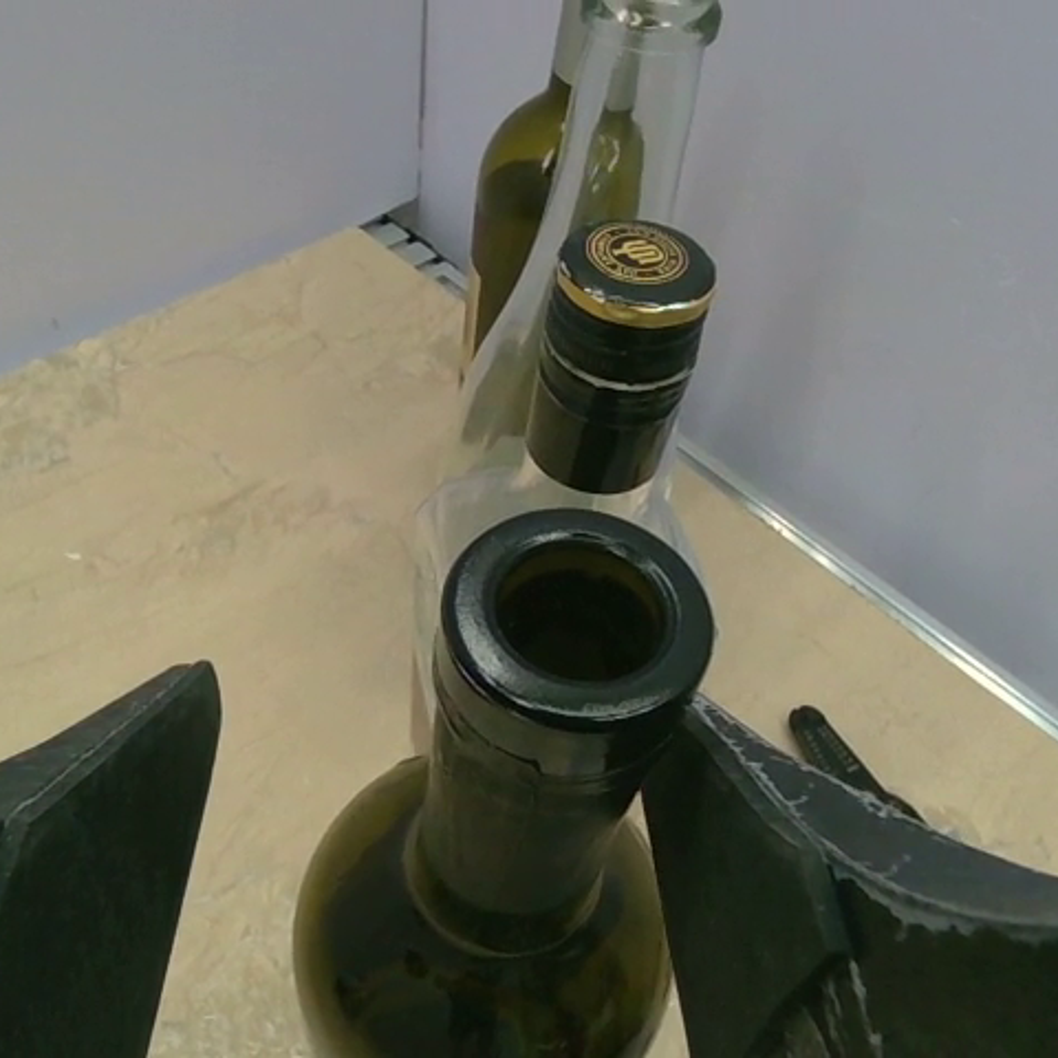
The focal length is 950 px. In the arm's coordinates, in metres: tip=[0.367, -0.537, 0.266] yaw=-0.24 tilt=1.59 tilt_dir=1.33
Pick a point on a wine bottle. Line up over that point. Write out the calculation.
Wine bottle: at (477, 926)
Spot straight below the gripper: (420, 790)
Offset right in the picture ≈ 0.009 m
Offset up in the picture ≈ -0.028 m
Picture right, in the arm's axes = (cos(yaw), sin(yaw)) = (cos(-0.24), sin(-0.24)) = (0.971, -0.238)
Picture up, in the arm's axes = (-sin(yaw), cos(yaw)) = (0.238, 0.971)
Move = offset right × picture right + offset up × picture up = 0.009 × (0.971, -0.238) + (-0.028) × (0.238, 0.971) = (0.002, -0.029) m
New position = tip + move = (0.367, -0.537) + (0.002, -0.029) = (0.369, -0.566) m
Length of the move = √(0.002² + (-0.029)²) = 0.029 m
Lined up already (within 0.02 m)? 0.029 ≥ 0.02, so no
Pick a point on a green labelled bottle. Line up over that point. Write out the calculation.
Green labelled bottle: at (527, 137)
Spot straight below the gripper: (420, 790)
Offset right in the picture ≈ 0.028 m
Offset up in the picture ≈ 0.259 m
Picture right, in the arm's axes = (cos(yaw), sin(yaw)) = (cos(-0.24), sin(-0.24)) = (0.971, -0.238)
Picture up, in the arm's axes = (-sin(yaw), cos(yaw)) = (0.238, 0.971)
Move = offset right × picture right + offset up × picture up = 0.028 × (0.971, -0.238) + 0.259 × (0.238, 0.971) = (0.089, 0.245) m
New position = tip + move = (0.367, -0.537) + (0.089, 0.245) = (0.456, -0.292) m
Length of the move = √(0.089² + 0.245²) = 0.261 m
Lined up already (within 0.02 m)? 0.261 ≥ 0.02, so no
